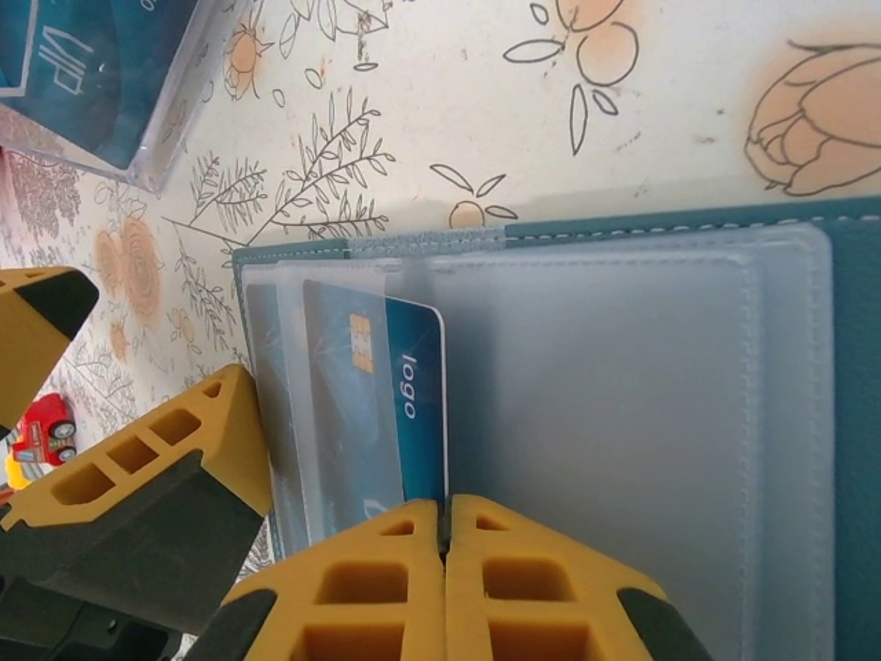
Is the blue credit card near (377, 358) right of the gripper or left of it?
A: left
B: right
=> A
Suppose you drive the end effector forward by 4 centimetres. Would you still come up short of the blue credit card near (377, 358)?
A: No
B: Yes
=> A
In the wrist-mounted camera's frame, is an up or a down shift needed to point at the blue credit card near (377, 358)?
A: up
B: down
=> A
